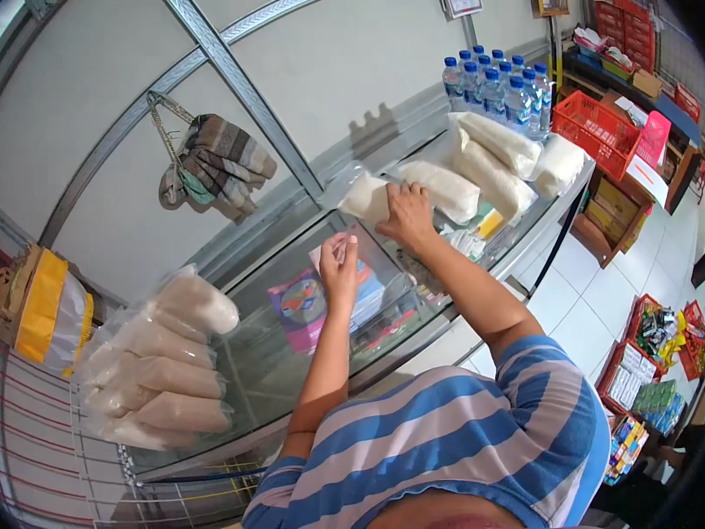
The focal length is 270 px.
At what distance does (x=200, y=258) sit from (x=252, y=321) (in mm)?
522

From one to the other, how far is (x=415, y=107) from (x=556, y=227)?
113.8 centimetres

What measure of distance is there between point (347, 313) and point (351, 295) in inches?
1.19

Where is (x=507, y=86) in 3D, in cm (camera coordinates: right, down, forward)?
(34.5, -37.4, 42.0)

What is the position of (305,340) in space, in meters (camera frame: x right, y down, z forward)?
(-0.119, 0.198, 0.674)

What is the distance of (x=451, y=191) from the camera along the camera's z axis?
1.650 feet

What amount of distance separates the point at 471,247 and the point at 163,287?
2.112 feet

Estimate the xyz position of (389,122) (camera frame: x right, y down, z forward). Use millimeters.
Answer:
(206, -734, 1262)

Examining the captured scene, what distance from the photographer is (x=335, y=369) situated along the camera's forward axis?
416 millimetres

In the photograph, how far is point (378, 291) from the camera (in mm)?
633

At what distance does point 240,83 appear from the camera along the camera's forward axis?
0.745 m

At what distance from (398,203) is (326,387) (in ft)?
1.134

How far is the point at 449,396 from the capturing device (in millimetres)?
275

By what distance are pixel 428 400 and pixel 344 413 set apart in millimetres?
112

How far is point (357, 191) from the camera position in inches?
23.66

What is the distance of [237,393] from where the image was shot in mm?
730

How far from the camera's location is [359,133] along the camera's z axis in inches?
46.86

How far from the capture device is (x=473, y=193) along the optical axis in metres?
0.484
